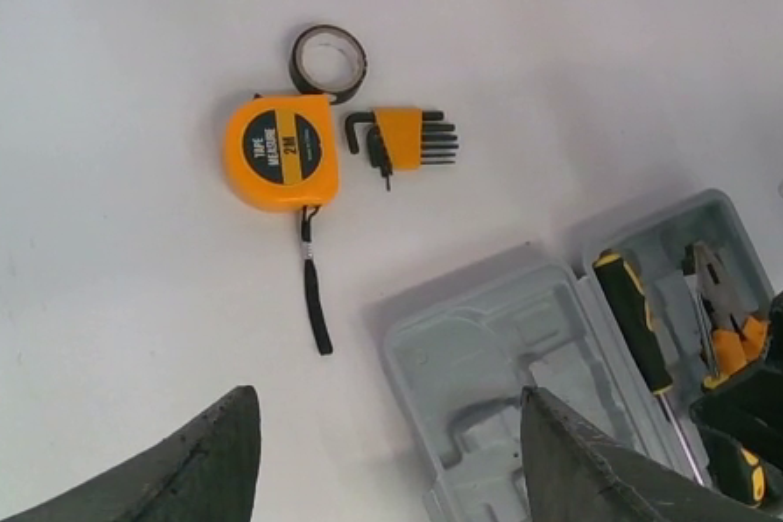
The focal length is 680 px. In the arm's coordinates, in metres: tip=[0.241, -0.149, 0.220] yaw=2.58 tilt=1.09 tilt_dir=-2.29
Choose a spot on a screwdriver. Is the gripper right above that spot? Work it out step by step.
Screwdriver: pixel (617, 279)
Spot straight below the gripper: (278, 431)
Error right in the image ≈ 0.187 m
Error up in the image ≈ 0.084 m
Image right, in the arm's axes = (cos(yaw), sin(yaw)) = (cos(2.58), sin(2.58)) = (-0.846, 0.533)
Image up, in the arm's axes = (-sin(yaw), cos(yaw)) = (-0.533, -0.846)
Move = error right * image right + error up * image up = 0.187 * (-0.846, 0.533) + 0.084 * (-0.533, -0.846) = (-0.203, 0.029) m
Target = tip + move = (0.241, -0.149) + (-0.203, 0.029) = (0.038, -0.120) m
Distance to move = sqrt((-0.203)^2 + 0.029^2) = 0.205 m
Lined up (within 0.02 m)? 0.205 >= 0.02, so no
